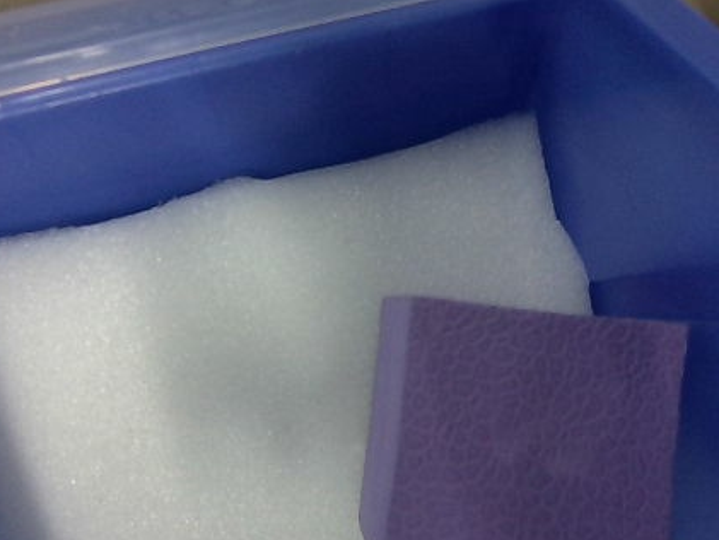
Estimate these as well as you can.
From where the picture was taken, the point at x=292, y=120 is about 0.21m away.
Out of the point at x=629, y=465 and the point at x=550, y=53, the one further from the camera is the point at x=550, y=53.
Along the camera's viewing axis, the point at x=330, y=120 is 0.21m out.
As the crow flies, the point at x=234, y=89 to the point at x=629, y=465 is 0.12m.
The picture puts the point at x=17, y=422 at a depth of 0.21m.
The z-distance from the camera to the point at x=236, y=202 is 0.22m.
